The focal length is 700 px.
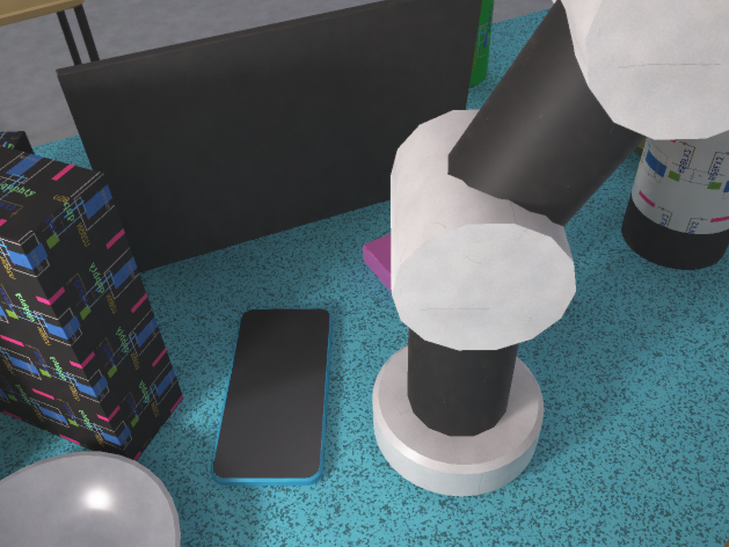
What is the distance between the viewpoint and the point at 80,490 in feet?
1.451

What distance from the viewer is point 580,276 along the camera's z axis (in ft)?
1.927

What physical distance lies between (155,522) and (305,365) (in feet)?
0.494

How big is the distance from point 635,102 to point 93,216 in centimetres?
27.2

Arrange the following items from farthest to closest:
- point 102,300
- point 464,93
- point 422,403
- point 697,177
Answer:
point 464,93
point 697,177
point 422,403
point 102,300

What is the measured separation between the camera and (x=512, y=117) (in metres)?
0.298

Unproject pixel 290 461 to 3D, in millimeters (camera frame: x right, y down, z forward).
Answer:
(-49, 124, 460)

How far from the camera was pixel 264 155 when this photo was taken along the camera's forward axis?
0.567 m

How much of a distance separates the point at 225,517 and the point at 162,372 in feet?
0.345

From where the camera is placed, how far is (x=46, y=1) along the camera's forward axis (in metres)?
2.023

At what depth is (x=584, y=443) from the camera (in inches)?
18.60

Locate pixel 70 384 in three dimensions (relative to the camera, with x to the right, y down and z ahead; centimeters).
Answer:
(-17.6, 6.6, 41.8)

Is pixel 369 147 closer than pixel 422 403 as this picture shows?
No

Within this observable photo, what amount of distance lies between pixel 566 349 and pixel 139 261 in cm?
35.8

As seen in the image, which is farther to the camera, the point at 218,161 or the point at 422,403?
the point at 218,161

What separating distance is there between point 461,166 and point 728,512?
0.952ft

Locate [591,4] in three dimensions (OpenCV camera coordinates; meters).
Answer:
(0.078, -0.093, 0.240)

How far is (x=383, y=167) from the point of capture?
632mm

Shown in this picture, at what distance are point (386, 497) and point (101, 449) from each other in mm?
195

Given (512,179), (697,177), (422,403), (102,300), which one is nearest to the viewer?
(512,179)

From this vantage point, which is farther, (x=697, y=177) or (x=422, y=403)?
(x=697, y=177)

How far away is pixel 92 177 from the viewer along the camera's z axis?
36.6cm

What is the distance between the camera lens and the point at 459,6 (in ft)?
1.762
